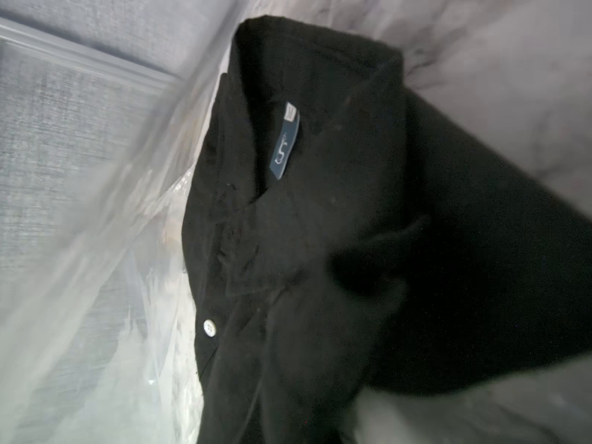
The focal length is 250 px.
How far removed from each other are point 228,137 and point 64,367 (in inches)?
27.03

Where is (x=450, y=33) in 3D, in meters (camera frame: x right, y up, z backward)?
(0.054, 0.062, -0.087)

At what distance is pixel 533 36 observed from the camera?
69 mm

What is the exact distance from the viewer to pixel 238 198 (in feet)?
0.607

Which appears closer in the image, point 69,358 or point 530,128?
point 530,128

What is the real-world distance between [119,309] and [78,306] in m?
0.079

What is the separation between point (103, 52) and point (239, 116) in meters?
0.603

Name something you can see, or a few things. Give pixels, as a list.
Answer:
- black shirt (327,230)

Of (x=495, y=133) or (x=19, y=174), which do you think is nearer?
(x=495, y=133)

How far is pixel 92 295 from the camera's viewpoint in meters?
0.563

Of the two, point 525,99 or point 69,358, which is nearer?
point 525,99

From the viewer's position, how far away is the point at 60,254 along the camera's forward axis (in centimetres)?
52.8

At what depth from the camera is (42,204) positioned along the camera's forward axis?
0.506 meters

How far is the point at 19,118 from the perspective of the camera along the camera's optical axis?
0.476 meters

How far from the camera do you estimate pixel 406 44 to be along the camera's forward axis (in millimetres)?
100

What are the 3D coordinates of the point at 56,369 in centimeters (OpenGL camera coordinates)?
(-52.8, -30.3, -53.8)

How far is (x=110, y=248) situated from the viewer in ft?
1.880
